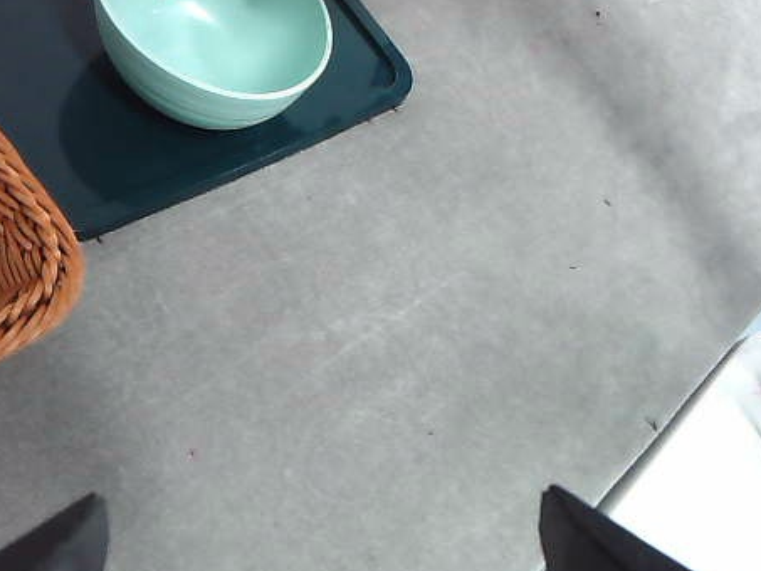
Relative to my fingers, the bowl seen at (207, 34) is on my left.
For alignment with the tray seen at (9, 12), the direction of travel is left.
Only counting the approach direction, the tray seen at (9, 12) is forward of the fingertip plane by 318 mm.
The camera sees the bowl seen at (207, 34) at a depth of 435 mm.
